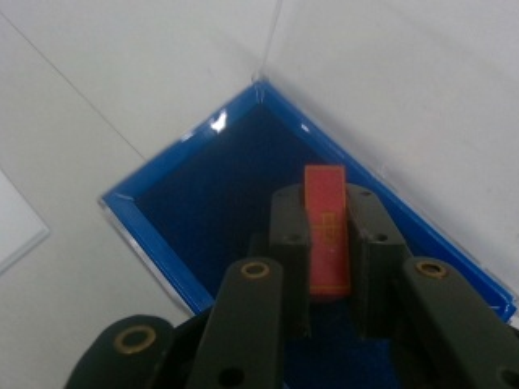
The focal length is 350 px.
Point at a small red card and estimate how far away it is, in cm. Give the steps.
Pixel: (325, 226)
Opposite edges: (324, 165), (329, 296)
Apparent size = sqrt((329 - 324)**2 + (296 - 165)**2) = 131 px
Physical size ~ 3.4 cm
Depth = focal length * physical size / apparent size = 350 * 3.4 / 131 = 9.1 cm
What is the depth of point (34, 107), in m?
0.168
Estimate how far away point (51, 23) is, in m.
0.189
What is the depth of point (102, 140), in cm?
16.1
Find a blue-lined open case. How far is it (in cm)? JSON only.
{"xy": [214, 195], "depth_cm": 13.5}
